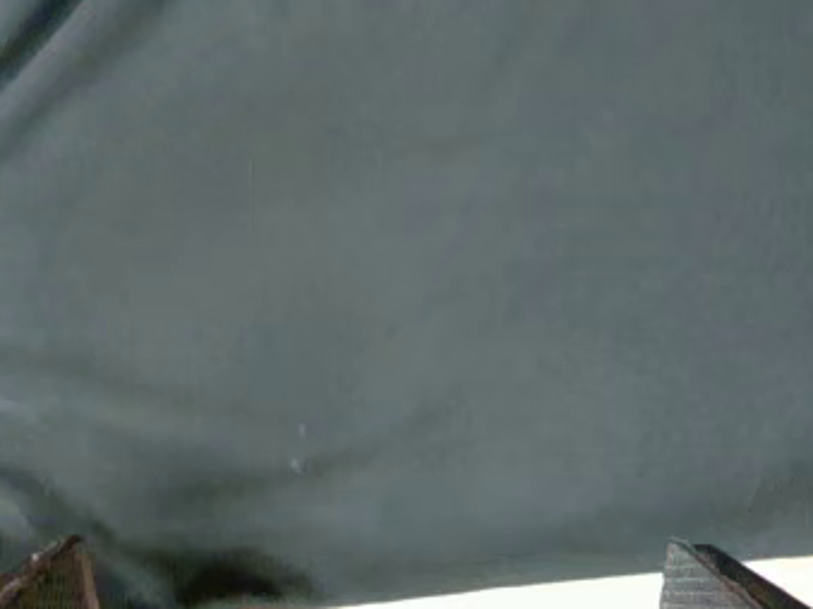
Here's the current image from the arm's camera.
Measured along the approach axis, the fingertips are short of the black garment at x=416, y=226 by 20.2 cm.
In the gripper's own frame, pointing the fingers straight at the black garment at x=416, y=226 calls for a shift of 0.6 cm to the right and 2.7 cm down.
